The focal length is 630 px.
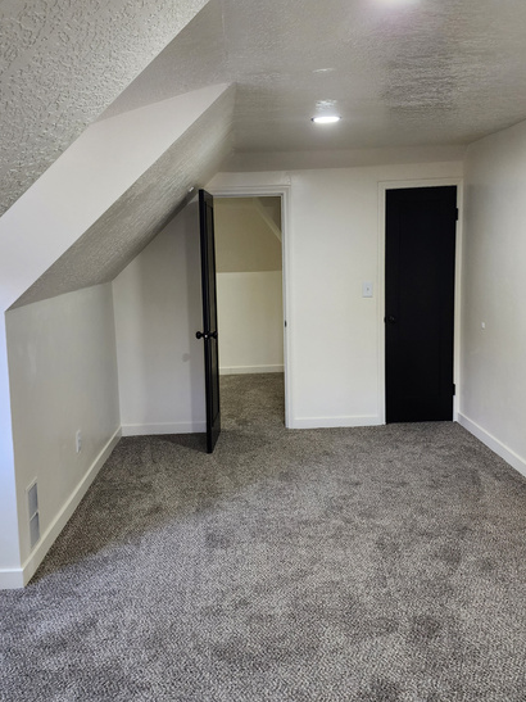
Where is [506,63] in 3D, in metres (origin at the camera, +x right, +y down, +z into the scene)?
(0.97, -1.15, 2.53)

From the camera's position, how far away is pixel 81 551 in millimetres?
3139

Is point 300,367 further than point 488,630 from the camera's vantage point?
Yes

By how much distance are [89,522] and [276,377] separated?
13.0 feet

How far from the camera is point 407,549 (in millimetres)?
3071

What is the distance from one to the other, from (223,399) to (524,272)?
3.20 meters

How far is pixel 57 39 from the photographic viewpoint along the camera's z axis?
1.17m

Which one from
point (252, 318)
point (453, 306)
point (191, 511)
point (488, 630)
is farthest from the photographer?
point (252, 318)

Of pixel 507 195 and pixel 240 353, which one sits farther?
pixel 240 353

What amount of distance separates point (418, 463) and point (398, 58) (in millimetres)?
2705

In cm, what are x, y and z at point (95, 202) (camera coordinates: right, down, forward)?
(-70, -62, 258)

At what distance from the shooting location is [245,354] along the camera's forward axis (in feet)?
24.5

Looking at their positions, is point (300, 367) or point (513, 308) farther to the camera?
point (300, 367)

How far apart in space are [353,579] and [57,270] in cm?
191

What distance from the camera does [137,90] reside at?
2261 millimetres

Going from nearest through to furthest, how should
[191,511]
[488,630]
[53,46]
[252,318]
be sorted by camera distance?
[53,46], [488,630], [191,511], [252,318]

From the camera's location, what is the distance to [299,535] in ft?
10.7

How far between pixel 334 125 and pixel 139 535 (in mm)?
2517

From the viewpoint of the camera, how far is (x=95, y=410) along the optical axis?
4.24 m

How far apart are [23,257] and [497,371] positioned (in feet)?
10.5

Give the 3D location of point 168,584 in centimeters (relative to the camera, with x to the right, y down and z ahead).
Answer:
(-42, 103, 281)

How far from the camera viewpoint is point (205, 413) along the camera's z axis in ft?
15.9

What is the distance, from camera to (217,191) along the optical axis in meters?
4.86
